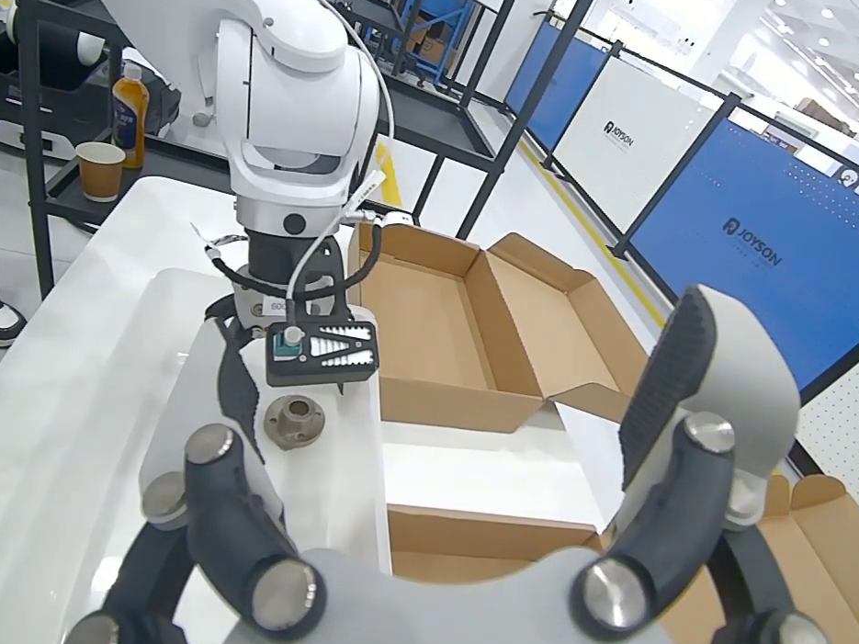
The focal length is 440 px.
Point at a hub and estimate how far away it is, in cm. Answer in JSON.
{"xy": [292, 421], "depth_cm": 38.9}
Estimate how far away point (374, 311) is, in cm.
55.9
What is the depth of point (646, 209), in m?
2.573
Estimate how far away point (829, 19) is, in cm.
469.1
